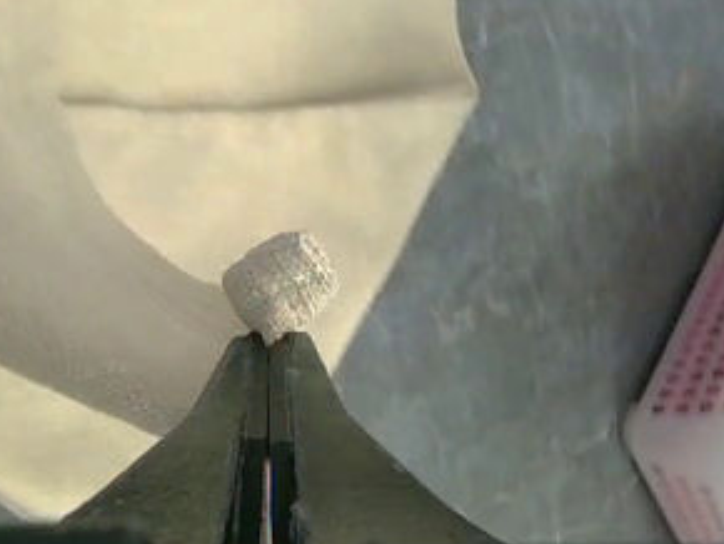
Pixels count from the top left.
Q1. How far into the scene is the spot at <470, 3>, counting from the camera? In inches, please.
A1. 16.8 inches

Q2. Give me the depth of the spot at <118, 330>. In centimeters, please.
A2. 28.6 centimeters

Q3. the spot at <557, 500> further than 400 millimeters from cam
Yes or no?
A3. yes

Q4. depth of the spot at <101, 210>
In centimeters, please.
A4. 28.8 centimeters

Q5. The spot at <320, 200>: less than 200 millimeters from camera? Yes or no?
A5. no

